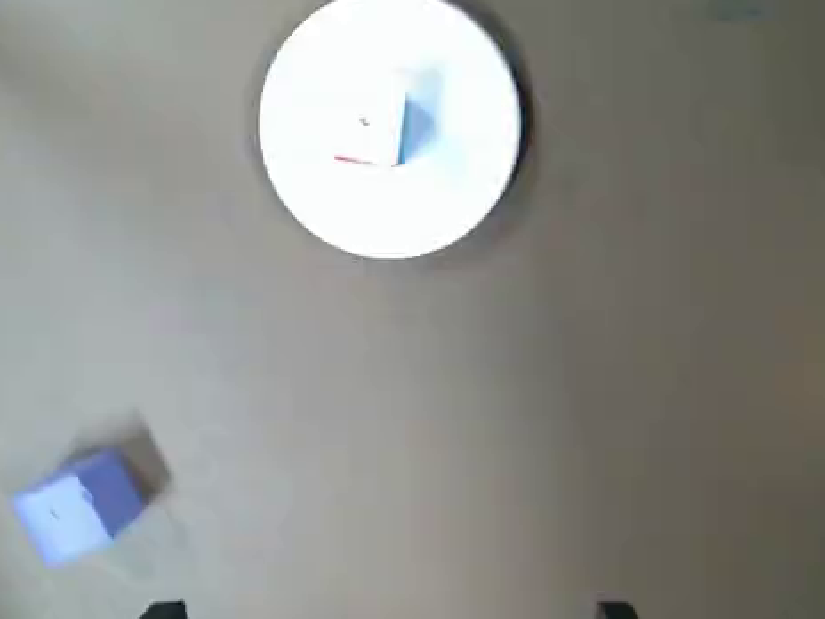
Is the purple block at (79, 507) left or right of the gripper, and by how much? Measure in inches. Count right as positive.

-10

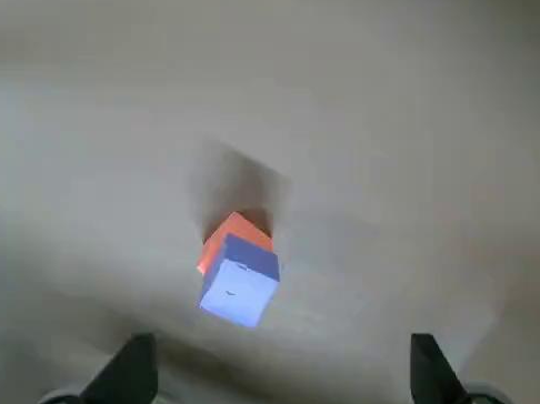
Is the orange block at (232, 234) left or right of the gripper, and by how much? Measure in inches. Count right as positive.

-3

